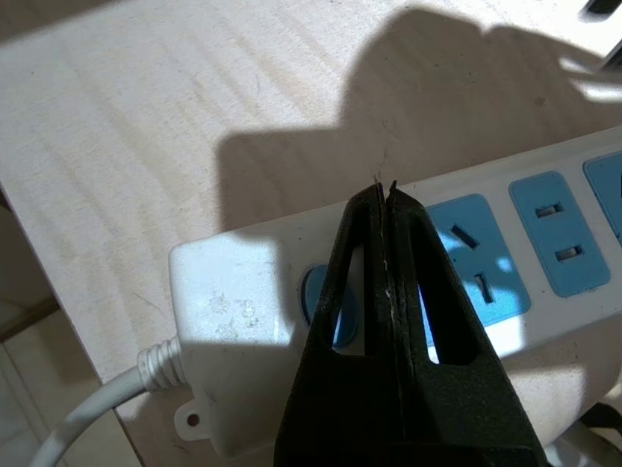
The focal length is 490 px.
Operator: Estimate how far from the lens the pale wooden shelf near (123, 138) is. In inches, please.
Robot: Approximately 7.1in
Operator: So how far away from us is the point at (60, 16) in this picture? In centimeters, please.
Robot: Approximately 19.1cm
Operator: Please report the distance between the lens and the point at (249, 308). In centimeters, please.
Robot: Approximately 12.7cm
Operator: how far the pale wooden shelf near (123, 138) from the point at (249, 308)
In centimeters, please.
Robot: Approximately 9.3cm
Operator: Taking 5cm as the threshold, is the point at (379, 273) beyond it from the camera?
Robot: Yes
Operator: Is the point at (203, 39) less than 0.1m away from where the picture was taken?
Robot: No
